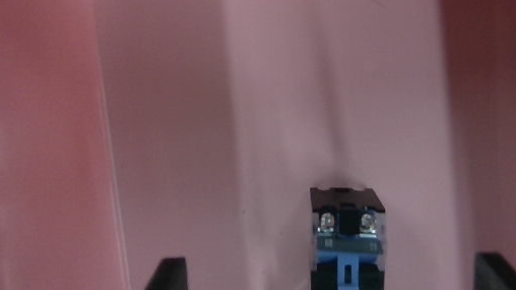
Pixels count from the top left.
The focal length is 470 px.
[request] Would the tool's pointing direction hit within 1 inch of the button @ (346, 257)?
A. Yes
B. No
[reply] A
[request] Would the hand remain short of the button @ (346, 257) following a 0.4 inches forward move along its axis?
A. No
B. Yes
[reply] B
